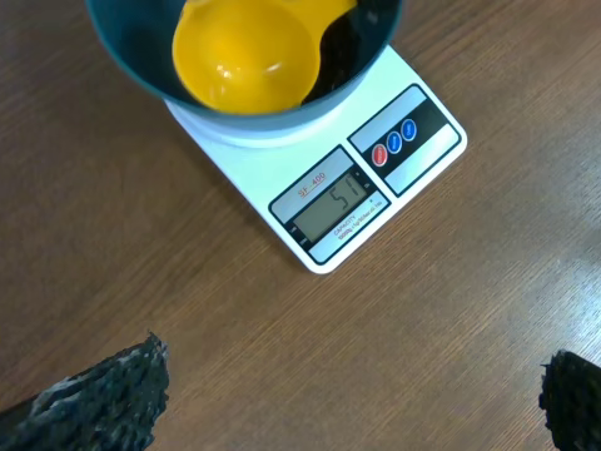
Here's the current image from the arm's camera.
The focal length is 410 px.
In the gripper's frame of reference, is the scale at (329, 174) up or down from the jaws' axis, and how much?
down 2.1 cm
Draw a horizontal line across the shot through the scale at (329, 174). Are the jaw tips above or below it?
below
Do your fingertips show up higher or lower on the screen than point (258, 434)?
higher
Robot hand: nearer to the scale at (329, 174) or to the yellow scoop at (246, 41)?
the yellow scoop
